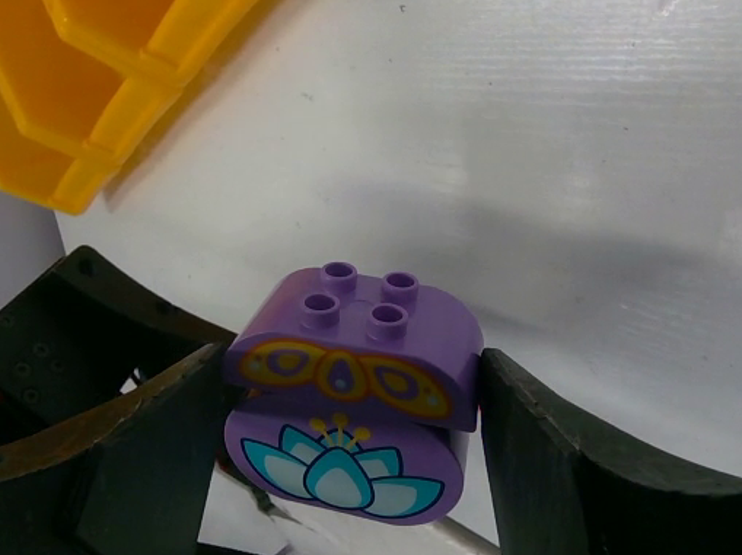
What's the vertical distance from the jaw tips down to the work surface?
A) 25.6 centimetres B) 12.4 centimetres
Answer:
B) 12.4 centimetres
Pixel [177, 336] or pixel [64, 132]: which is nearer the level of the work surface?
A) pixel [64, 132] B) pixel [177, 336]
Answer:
A) pixel [64, 132]
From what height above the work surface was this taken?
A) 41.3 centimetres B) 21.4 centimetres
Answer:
B) 21.4 centimetres
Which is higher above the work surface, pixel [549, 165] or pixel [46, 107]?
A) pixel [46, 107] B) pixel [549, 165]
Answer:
A) pixel [46, 107]
